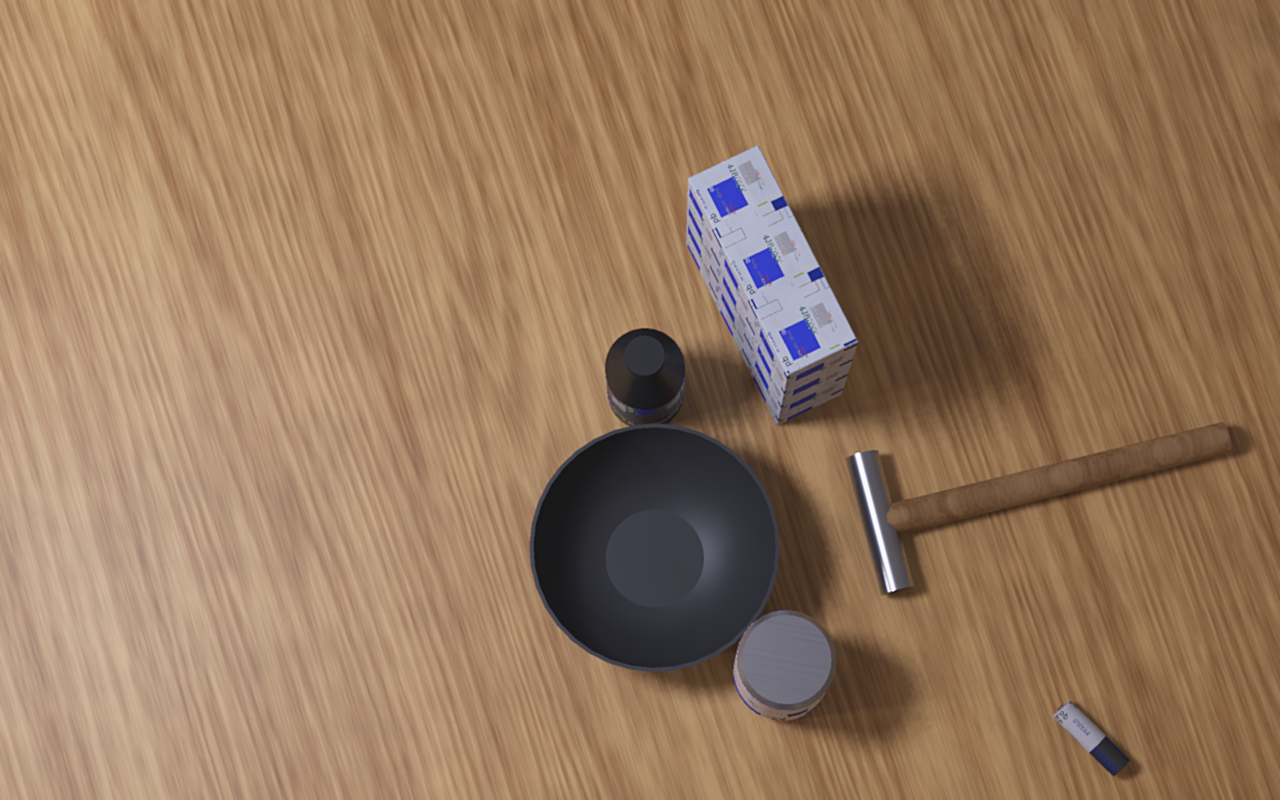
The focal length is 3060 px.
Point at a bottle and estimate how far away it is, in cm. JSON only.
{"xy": [645, 377], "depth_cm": 226.9}
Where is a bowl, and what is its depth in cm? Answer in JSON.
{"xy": [654, 547], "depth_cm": 238.3}
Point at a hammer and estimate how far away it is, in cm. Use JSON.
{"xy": [1005, 491], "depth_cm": 236.7}
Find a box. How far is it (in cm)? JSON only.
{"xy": [768, 285], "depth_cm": 220.9}
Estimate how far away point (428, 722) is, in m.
2.364
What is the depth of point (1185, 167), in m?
2.439
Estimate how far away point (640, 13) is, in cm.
246.6
